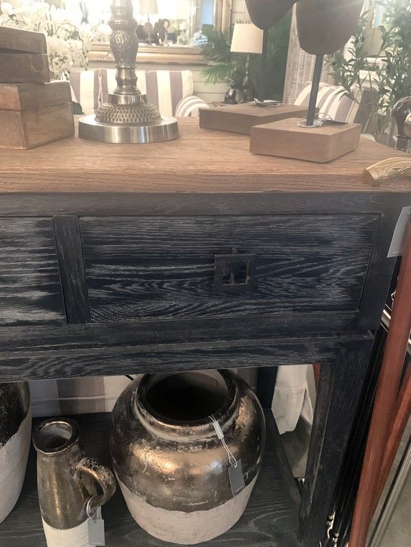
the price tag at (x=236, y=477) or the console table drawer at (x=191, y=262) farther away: price tag
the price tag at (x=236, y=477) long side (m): 0.07
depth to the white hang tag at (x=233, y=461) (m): 1.25
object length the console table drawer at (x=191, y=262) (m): 0.45
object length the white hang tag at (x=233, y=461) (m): 0.16
